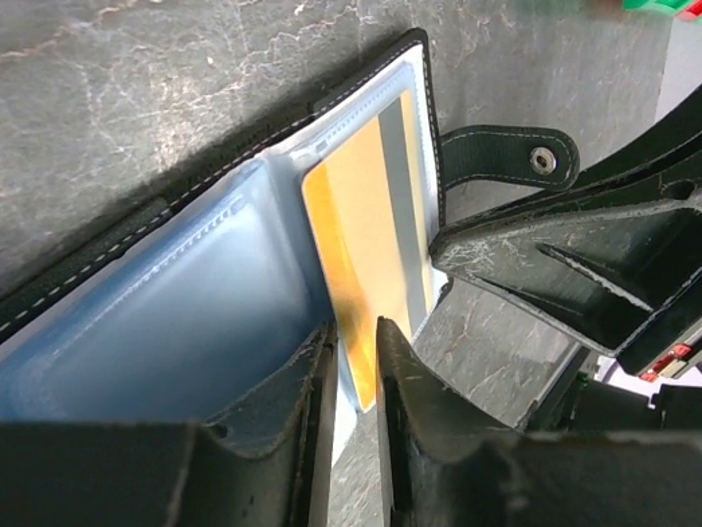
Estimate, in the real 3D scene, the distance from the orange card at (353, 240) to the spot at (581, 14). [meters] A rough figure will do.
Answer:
approximately 0.24m
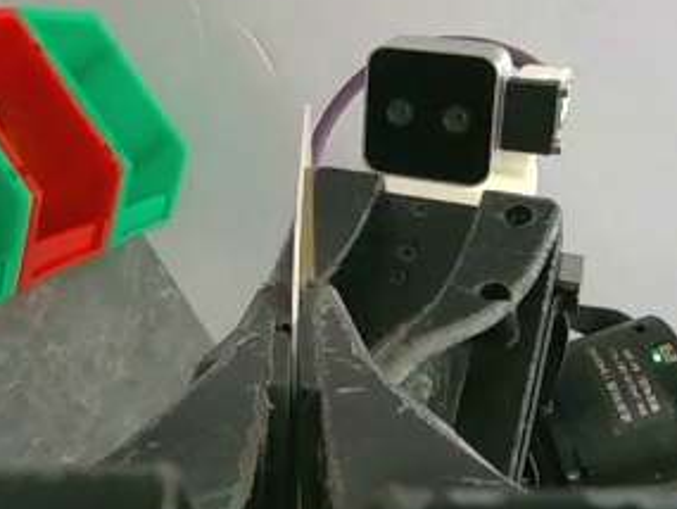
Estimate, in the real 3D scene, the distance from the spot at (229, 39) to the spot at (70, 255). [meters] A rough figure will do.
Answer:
approximately 0.25m
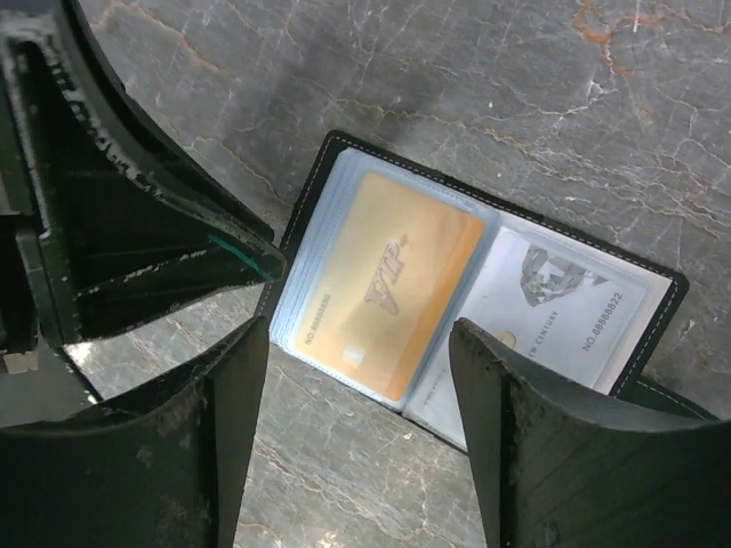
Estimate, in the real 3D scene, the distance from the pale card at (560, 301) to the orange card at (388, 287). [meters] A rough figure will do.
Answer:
approximately 0.07m
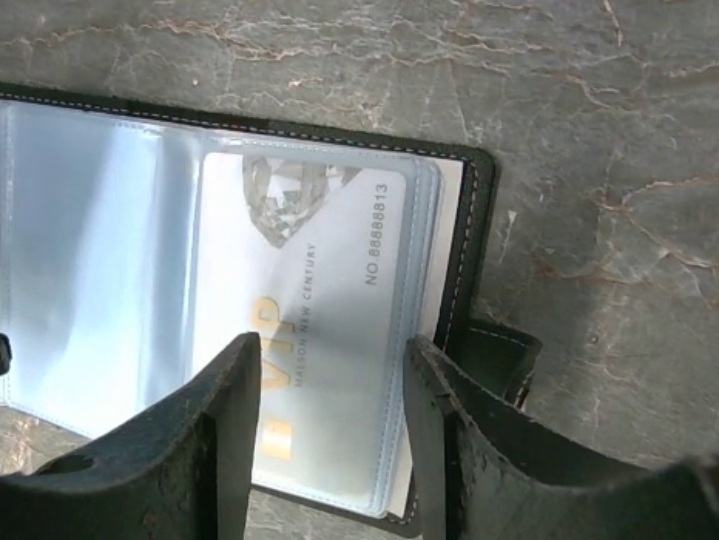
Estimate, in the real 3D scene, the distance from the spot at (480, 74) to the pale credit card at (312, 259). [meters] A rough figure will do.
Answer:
approximately 0.06m
